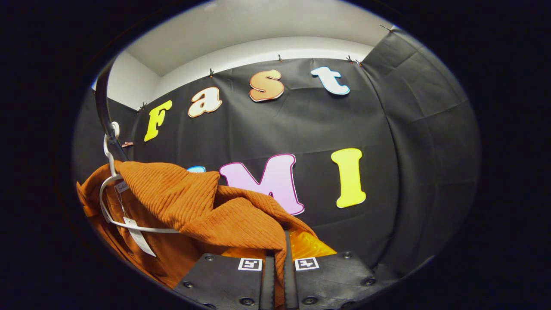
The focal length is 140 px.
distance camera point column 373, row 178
I'd say 19.9 inches.
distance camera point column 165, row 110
I'd say 25.6 inches.
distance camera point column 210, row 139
I'd say 23.7 inches.
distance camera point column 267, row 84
I'd say 25.1 inches.
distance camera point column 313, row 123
I'd say 22.9 inches.
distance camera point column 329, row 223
I'd say 19.0 inches.
